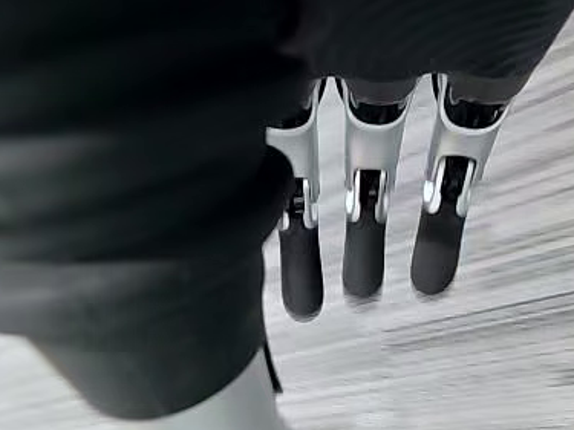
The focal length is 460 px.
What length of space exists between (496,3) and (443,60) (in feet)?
0.047

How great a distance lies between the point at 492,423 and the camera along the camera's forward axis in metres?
0.582

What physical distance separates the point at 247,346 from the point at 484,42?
6.2cm

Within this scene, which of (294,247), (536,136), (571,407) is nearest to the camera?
(294,247)

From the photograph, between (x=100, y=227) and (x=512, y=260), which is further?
(x=512, y=260)

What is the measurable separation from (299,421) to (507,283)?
16.39 inches

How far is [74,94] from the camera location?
1.67 inches

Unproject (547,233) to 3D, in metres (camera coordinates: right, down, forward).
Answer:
(0.361, 0.025, 0.608)

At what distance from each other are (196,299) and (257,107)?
0.025 meters

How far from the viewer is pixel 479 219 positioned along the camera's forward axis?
674 millimetres

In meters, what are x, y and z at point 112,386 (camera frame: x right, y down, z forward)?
(-0.023, 0.023, 0.063)

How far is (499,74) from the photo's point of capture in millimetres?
91

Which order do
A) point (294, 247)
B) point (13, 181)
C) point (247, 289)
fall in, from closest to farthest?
1. point (13, 181)
2. point (247, 289)
3. point (294, 247)

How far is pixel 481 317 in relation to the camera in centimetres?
62.9

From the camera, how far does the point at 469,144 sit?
0.128 m

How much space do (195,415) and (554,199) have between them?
676mm

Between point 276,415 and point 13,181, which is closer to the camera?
point 13,181

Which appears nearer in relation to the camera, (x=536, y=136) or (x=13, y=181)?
(x=13, y=181)

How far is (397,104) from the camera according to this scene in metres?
0.134

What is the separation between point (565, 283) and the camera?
0.575 metres

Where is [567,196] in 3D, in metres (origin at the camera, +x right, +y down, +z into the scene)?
(0.387, -0.026, 0.607)

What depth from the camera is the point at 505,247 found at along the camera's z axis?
63.8 centimetres

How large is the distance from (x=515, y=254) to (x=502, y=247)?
0.021 meters
